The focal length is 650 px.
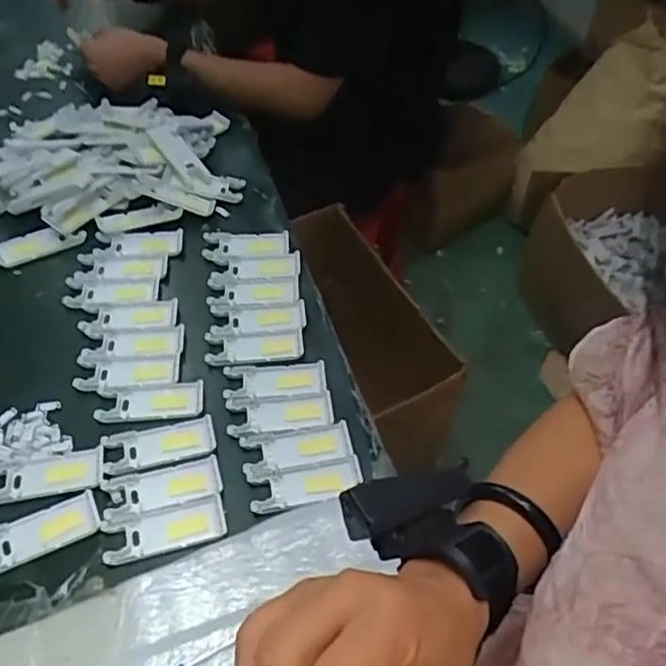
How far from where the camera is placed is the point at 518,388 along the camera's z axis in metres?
1.66

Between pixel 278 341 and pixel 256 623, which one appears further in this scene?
pixel 278 341

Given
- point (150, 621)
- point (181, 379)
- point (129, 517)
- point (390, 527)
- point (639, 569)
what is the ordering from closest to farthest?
point (639, 569), point (390, 527), point (150, 621), point (129, 517), point (181, 379)

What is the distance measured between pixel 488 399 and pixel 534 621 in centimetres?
141.6

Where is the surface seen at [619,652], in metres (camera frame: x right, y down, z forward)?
(0.111, 0.124, 0.253)

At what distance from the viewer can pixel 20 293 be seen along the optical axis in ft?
2.43

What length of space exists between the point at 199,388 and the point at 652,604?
49.6 cm

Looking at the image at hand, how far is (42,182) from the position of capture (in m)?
0.83

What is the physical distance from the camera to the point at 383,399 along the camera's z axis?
4.753ft

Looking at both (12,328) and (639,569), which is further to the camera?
(12,328)

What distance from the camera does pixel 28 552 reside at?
0.56 meters

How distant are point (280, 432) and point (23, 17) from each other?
93.0 centimetres

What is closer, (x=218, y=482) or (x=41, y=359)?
(x=218, y=482)

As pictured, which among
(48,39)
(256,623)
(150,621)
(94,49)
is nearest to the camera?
(256,623)

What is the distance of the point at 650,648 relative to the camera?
0.803 feet

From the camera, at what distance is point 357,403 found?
0.67m

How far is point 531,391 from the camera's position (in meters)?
1.67

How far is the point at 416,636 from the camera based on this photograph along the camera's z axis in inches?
10.24

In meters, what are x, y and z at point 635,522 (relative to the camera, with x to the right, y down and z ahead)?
(0.117, 0.073, 0.252)

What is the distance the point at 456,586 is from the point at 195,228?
23.73 inches

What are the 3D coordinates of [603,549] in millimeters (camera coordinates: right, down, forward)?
(109, 87, 262)

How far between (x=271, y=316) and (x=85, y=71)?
58.5 cm

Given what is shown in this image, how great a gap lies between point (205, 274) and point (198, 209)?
0.11 m
